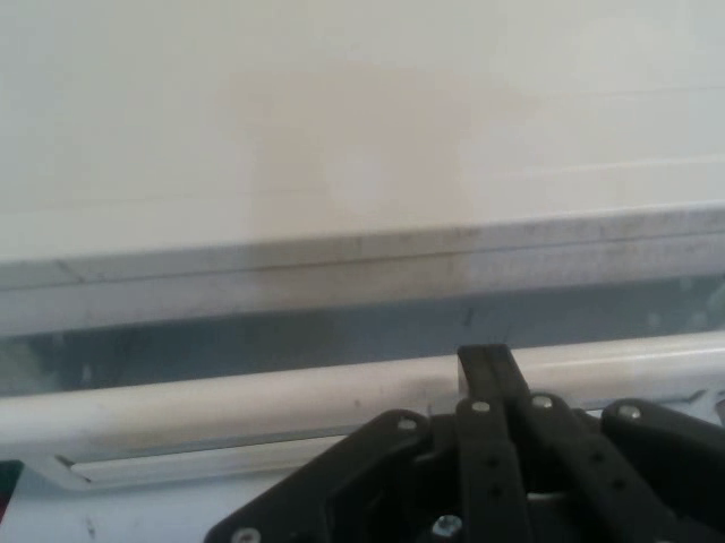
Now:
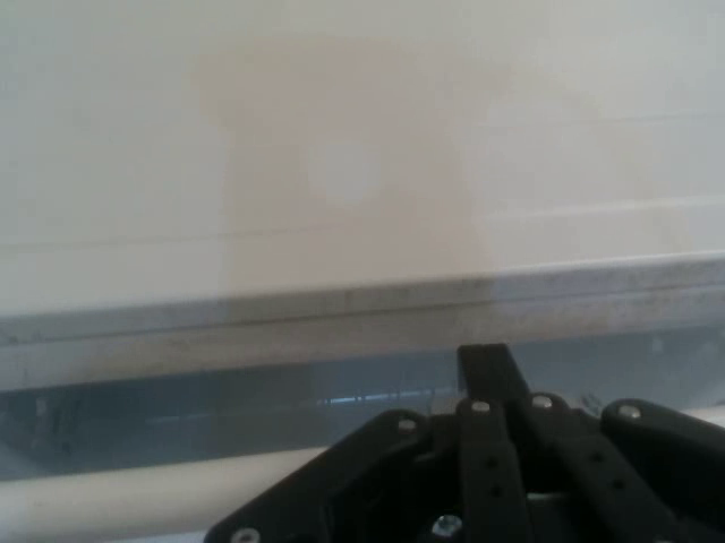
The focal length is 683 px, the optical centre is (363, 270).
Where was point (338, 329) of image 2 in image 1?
[350, 275]
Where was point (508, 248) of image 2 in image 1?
[494, 202]
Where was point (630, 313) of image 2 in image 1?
[605, 263]
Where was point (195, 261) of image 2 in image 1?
[230, 214]
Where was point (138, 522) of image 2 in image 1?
[186, 424]
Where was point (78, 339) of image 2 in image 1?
[134, 280]
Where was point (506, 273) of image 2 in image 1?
[492, 222]
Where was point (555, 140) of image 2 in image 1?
[537, 113]
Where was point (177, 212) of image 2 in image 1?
[214, 174]
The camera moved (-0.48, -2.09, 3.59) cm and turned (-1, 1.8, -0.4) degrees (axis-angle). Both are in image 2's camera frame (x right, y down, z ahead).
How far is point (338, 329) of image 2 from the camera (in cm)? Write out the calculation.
In image 1: (350, 275)
Lens distortion: small
Corrected for the turn = (350, 275) rotated by (1, -1.8, 0.4) degrees = (329, 263)
Shift in y = 263 - 329 = -66 px
Pixels from centre = 263 - 270 = -7 px
Depth = (focal length · move down - pixels from centre · move ahead) / shift = (683 · (-2.09) - (-7) · 3.59) / (-66) = (-1427.47 - (-25.13)) / (-66) = -1402.34 / (-66) = 21.2 cm
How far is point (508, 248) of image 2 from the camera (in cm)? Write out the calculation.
In image 1: (494, 202)
Lens distortion: small
Corrected for the turn = (494, 202) rotated by (1, -1.8, 0.4) degrees = (473, 191)
Shift in y = 191 - 248 = -57 px
Pixels from centre = 191 - 270 = -79 px
Depth = (focal length · move down - pixels from centre · move ahead) / shift = (683 · (-2.09) - (-79) · 3.59) / (-57) = (-1427.47 - (-283.61)) / (-57) = -1143.86 / (-57) = 20.1 cm
